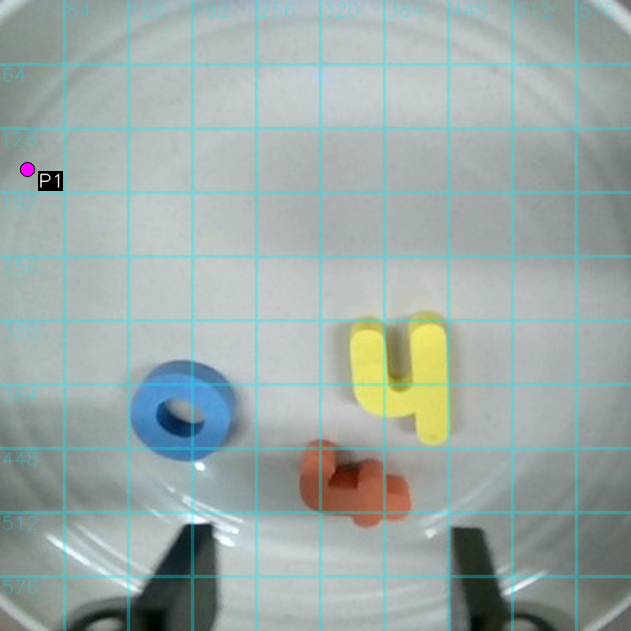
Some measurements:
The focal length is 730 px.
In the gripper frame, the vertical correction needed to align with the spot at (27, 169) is 8.9 centimetres up.
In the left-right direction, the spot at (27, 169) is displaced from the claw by 6.7 centimetres left.
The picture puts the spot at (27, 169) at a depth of 15.6 centimetres.
